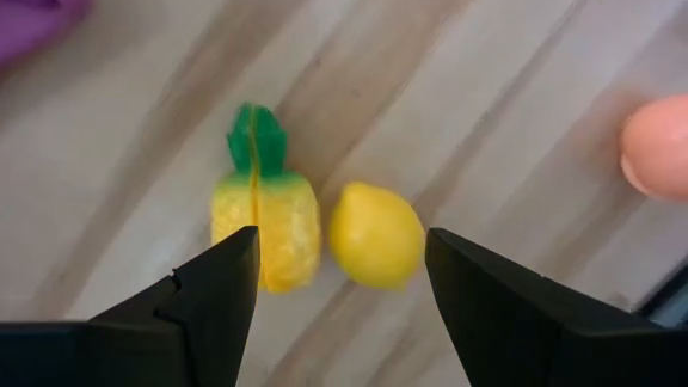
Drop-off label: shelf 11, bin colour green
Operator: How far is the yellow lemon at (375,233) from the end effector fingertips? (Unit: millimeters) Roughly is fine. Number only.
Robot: 96
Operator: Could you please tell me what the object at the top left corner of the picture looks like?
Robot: It is a purple object, only partly in view.
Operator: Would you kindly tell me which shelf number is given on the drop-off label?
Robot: Shelf 11
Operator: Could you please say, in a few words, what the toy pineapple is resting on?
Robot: A surface with a wood-grain pattern
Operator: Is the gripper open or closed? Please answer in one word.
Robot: Open
